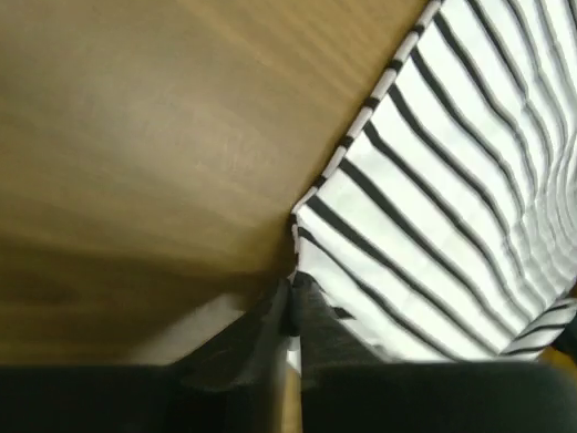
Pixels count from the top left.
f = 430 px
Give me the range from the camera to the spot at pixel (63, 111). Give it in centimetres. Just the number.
10.5

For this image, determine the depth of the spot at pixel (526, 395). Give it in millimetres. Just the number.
36

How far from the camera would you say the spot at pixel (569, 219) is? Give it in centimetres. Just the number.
36.3

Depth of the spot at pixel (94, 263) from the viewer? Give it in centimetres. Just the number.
11.8

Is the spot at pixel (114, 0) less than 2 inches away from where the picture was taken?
No.

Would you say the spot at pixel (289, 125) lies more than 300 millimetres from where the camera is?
No.

